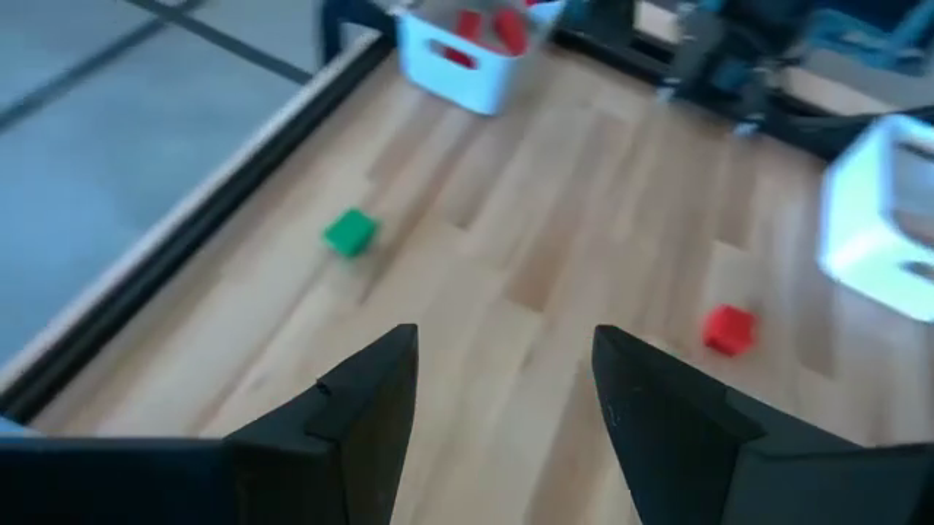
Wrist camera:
From the image, the width of the green cube at (348, 231) is estimated at 42 mm.
The camera depth at the red cube at (728, 328) is 399 mm.
